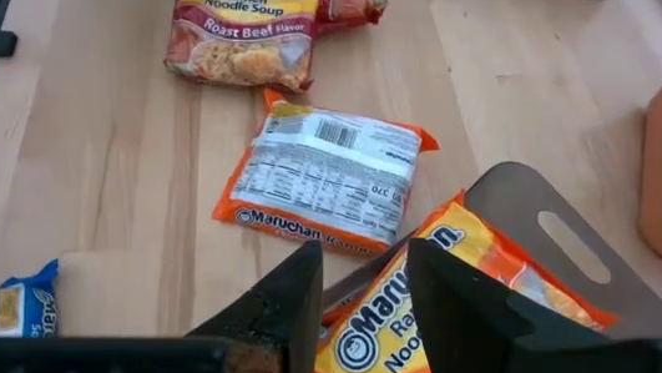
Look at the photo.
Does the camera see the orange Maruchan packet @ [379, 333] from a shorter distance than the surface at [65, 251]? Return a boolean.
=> True
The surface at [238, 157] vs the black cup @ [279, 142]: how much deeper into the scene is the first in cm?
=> No black cup in this image.
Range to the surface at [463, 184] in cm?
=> 34.2cm.
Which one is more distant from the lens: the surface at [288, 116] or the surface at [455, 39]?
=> The surface at [455, 39].
